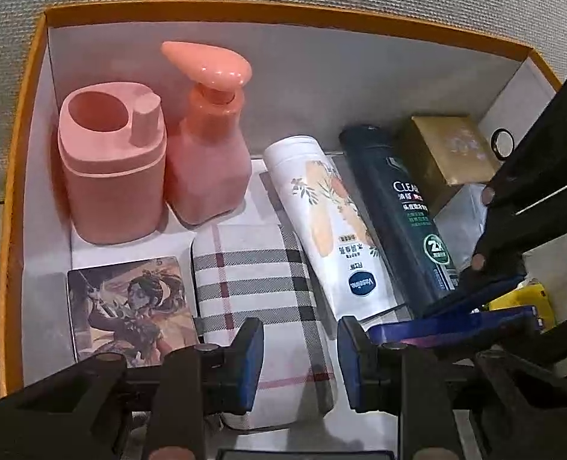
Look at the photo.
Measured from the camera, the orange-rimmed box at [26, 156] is 16.1 cm away.
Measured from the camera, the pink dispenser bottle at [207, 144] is 23.5 cm away.
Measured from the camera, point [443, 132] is 29.9 cm away.
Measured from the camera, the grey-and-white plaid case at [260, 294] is 23.8 cm away.
